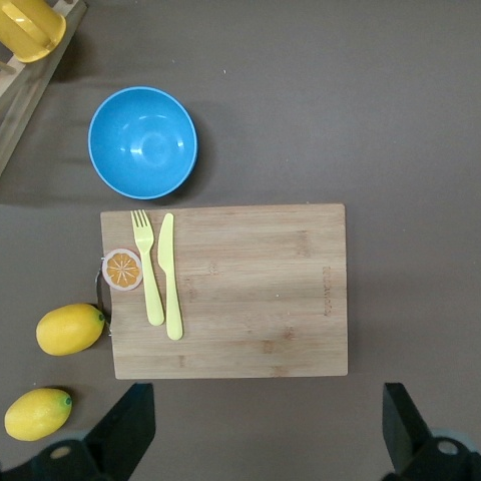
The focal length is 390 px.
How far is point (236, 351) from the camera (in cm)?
54.1
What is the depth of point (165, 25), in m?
0.505
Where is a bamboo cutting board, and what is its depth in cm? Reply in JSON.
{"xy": [261, 270], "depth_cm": 52.7}
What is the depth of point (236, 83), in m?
0.512
